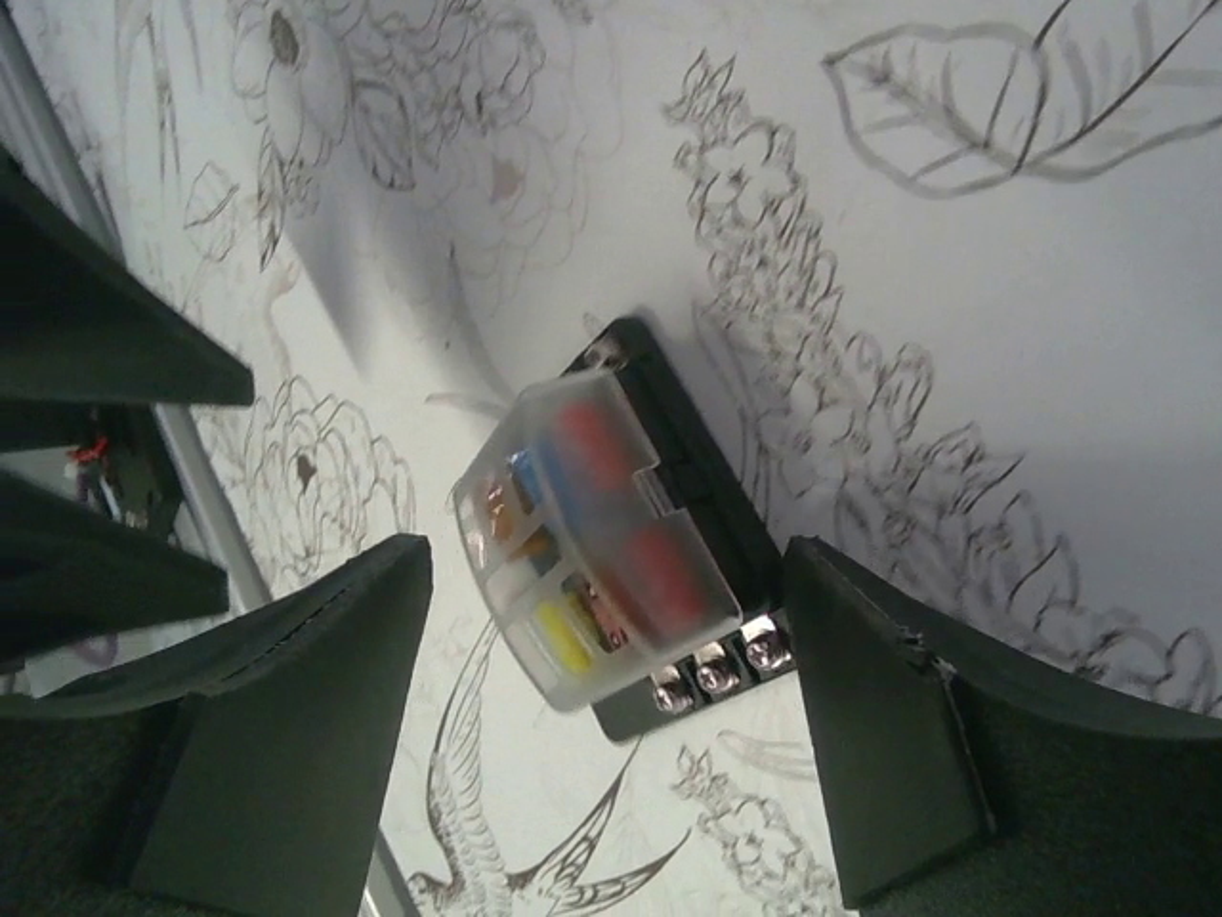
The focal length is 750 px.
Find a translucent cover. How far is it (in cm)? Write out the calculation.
Position in the image: (600, 581)
Endpoints: (510, 416), (648, 671)
Span in pixels = sqrt((648 - 510)^2 + (671 - 416)^2) = 290 px
Real span: about 6.0 cm
Distance = focal length * real span / span in pixels = 750 * 6.0 / 290 = 15.5 cm
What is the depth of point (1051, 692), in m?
0.08
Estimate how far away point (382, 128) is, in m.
0.23
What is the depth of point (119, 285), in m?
0.21
